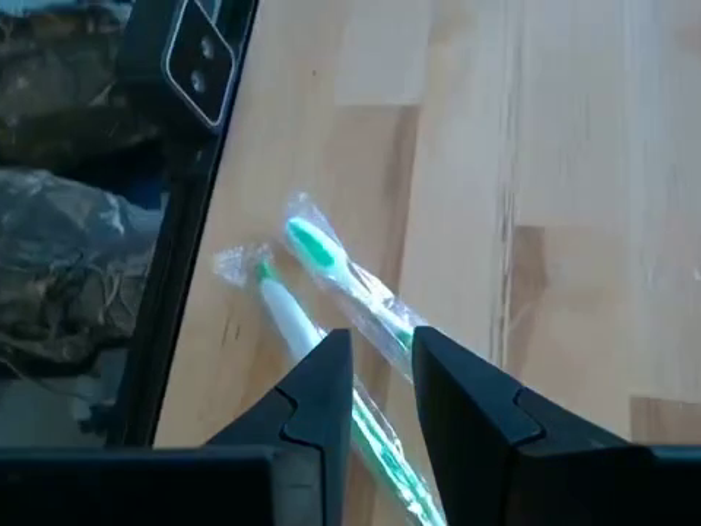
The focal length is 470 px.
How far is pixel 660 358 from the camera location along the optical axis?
0.571ft

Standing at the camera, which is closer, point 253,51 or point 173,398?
point 173,398

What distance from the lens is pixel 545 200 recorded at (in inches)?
7.81

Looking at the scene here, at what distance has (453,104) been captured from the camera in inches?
8.61

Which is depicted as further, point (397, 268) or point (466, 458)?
point (397, 268)

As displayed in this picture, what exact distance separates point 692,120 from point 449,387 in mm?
193

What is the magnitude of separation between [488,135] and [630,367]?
11.0 cm

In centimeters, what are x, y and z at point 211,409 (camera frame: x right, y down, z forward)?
(-5.8, 6.1, 19.4)

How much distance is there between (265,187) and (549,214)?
12.5 centimetres

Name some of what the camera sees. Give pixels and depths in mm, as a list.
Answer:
- black frame rail [196, 219]: 220 mm

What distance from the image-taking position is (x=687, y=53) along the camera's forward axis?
20.8 cm

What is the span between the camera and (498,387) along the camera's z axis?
0.243 ft

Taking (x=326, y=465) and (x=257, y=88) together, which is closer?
(x=326, y=465)

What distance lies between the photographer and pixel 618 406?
6.76 inches

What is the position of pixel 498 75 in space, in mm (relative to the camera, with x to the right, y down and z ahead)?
(69, -87, 219)

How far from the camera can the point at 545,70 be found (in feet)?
0.710

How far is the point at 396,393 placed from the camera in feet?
0.605

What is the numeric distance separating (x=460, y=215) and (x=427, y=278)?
0.102ft
